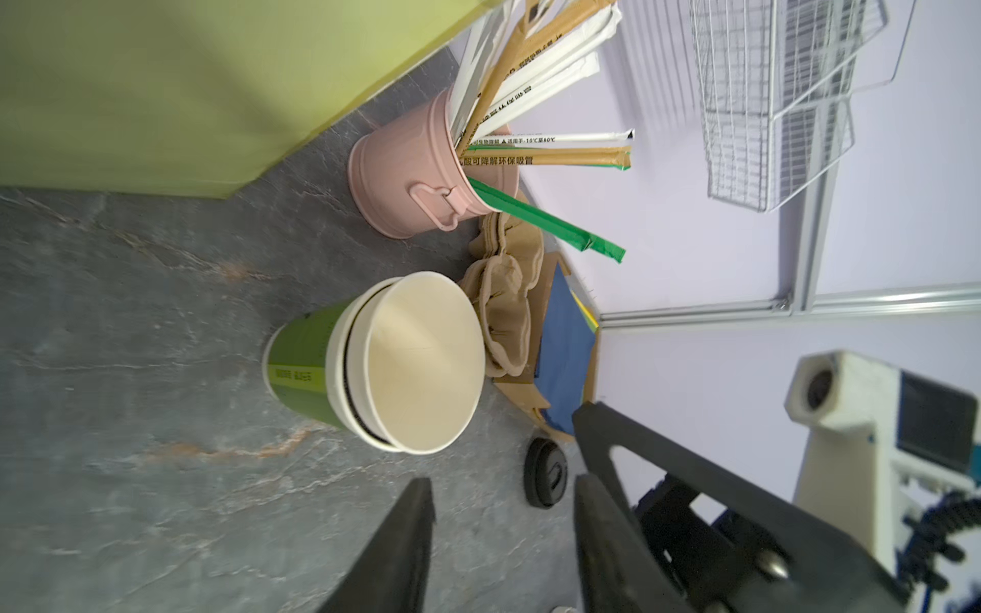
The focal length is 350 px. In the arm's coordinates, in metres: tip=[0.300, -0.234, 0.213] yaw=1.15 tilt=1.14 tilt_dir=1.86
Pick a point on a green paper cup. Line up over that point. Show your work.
Green paper cup: at (300, 360)
Going straight down, the gripper lands at: (190, 433)
Gap right in the picture ≈ 0.020 m
Gap up in the picture ≈ 0.037 m
Picture right, in the arm's axes = (cos(yaw), sin(yaw)) = (cos(1.15), sin(1.15)) = (0.408, 0.913)
Picture up, in the arm's axes = (-sin(yaw), cos(yaw)) = (-0.913, 0.408)
Move = gap right · picture right + gap up · picture up = 0.020 · (0.408, 0.913) + 0.037 · (-0.913, 0.408) = (-0.026, 0.033) m
Target = tip + move = (0.300, -0.234) + (-0.026, 0.033) = (0.274, -0.201) m
Length of the move = √((-0.026)² + 0.033²) = 0.042 m
Lined up before the move (within 0.02 m)? 0.042 ≥ 0.02, so no
